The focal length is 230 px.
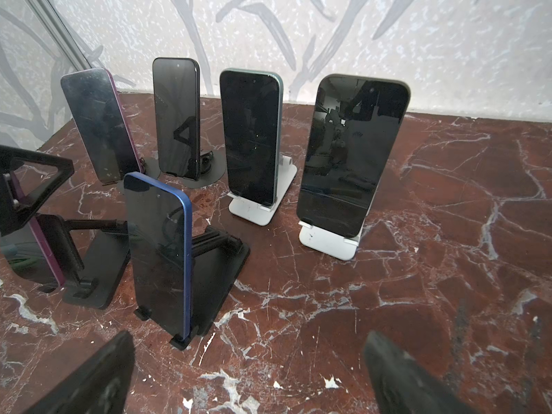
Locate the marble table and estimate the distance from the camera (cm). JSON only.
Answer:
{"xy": [462, 215], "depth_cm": 31.2}

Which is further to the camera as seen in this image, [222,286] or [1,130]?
[1,130]

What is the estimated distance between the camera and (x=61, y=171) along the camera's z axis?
20.7 cm

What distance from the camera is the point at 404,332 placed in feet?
0.805

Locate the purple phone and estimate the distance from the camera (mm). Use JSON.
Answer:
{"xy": [31, 258], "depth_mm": 203}

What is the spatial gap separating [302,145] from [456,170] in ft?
0.700

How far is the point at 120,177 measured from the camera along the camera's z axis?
0.340m

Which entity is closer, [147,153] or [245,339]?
[245,339]

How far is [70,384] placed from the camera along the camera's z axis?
6.0cm

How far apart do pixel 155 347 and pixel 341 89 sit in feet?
1.016

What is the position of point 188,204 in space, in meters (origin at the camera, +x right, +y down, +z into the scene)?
(-0.064, -0.002, 0.162)

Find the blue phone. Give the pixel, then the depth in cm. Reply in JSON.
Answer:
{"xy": [159, 251], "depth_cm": 18.8}

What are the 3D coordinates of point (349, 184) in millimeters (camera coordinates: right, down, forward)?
(71, -21, 243)

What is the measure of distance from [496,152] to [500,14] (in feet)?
0.538

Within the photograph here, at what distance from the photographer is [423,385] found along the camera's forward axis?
0.071 meters

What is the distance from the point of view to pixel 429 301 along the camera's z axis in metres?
0.260

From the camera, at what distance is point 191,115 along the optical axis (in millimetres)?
304

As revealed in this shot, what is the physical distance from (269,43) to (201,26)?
143 millimetres

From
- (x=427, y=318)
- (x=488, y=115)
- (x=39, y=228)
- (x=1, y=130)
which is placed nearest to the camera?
(x=39, y=228)

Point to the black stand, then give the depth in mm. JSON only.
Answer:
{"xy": [95, 266], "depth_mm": 300}

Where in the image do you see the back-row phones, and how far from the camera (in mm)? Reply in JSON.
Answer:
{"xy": [252, 136], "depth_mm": 261}

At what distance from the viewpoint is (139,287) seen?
8.71 inches
